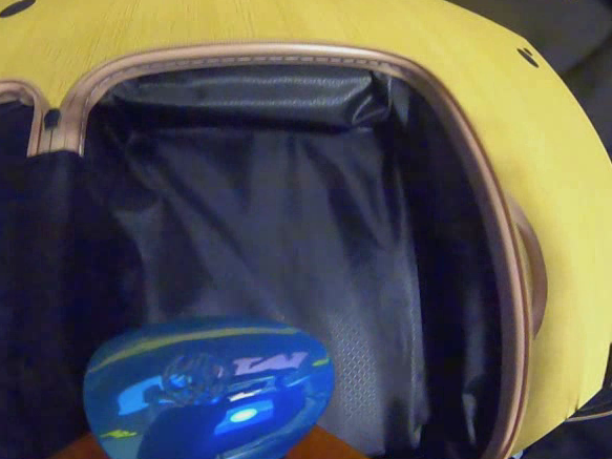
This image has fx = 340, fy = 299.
[INFO] the point at (83, 238) distance to camera: 5.0 inches
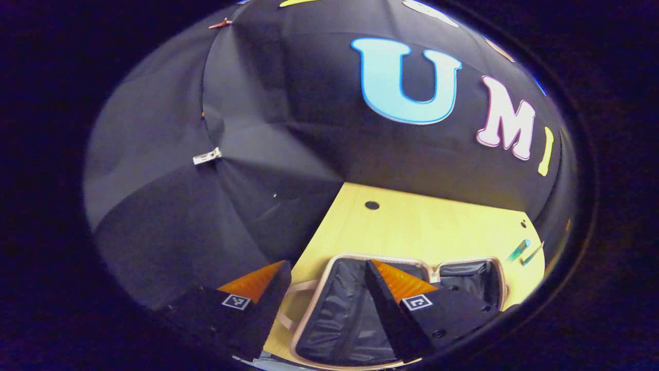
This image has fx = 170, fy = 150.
[INFO] the point at (215, 143) distance to camera: 17.3 inches
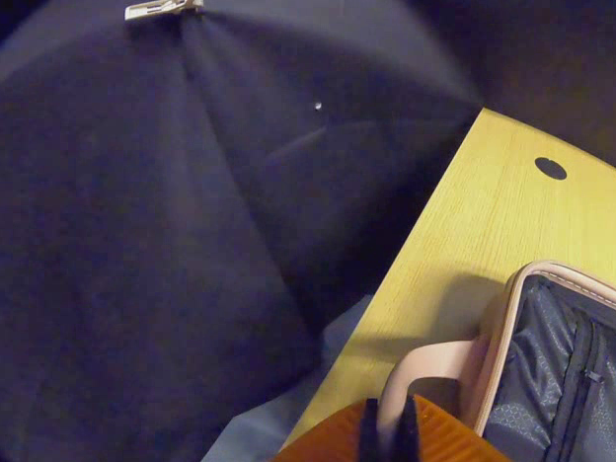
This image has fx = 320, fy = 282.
[INFO] the point at (501, 137) distance to camera: 15.7 inches
